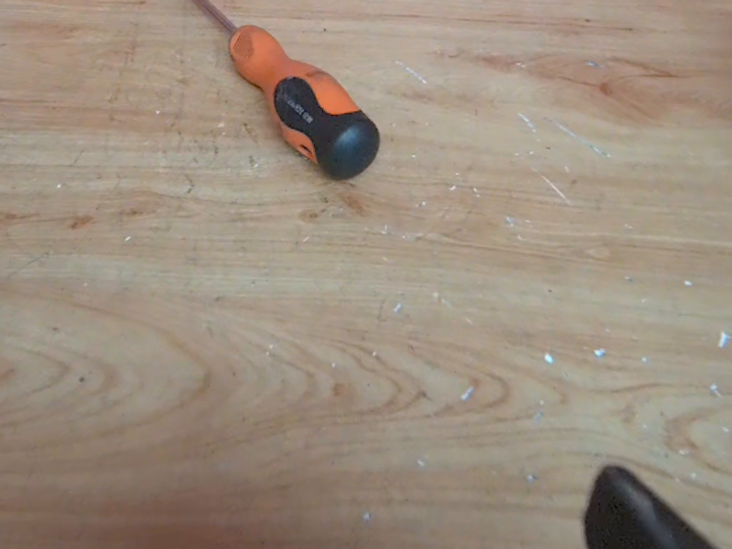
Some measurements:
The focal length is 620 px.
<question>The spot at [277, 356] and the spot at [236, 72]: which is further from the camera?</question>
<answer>That's the spot at [236, 72].</answer>
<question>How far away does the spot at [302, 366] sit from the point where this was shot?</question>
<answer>The depth is 22.1 centimetres.</answer>
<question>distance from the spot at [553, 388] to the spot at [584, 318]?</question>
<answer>I get 3.2 centimetres.</answer>
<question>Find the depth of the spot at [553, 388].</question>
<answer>I'd estimate 22.8 centimetres.</answer>
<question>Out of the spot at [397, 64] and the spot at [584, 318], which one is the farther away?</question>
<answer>I'd go with the spot at [397, 64].</answer>
